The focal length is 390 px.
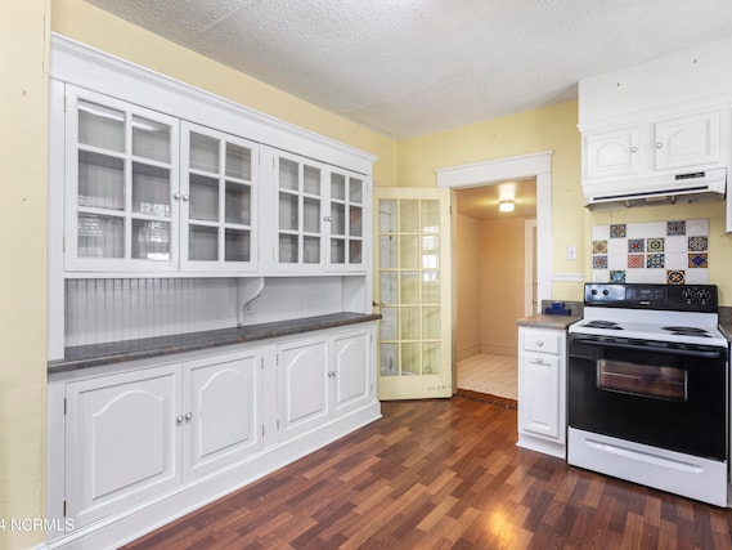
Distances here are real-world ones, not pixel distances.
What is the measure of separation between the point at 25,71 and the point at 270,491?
7.35ft

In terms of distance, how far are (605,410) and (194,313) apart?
100 inches

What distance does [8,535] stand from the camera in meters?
1.49

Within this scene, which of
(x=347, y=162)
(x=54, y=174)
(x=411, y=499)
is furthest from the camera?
(x=347, y=162)

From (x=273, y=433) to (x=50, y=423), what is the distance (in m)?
1.16

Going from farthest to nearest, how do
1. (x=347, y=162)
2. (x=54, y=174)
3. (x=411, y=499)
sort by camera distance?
(x=347, y=162), (x=411, y=499), (x=54, y=174)

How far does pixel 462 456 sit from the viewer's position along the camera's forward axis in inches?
101

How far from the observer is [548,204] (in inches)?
126

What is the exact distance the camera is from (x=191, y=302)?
2412 mm

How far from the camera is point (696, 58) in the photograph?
92.8 inches

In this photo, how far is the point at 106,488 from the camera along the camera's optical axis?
1740 mm

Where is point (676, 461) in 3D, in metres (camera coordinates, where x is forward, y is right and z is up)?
(2.13, 1.70, -1.02)

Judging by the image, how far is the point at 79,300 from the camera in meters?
1.97

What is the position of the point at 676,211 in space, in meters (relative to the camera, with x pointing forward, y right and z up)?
(2.61, 2.08, 0.42)

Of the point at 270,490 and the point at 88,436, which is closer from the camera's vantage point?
the point at 88,436

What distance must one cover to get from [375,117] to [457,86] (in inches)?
33.2

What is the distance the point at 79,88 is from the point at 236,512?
83.4 inches

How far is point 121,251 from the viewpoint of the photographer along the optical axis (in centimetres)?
188

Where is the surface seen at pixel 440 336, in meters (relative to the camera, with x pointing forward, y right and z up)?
(3.75, 0.72, -0.59)

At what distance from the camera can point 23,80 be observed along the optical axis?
1.53 m

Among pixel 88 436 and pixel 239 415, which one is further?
pixel 239 415

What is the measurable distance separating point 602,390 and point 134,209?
9.13 ft
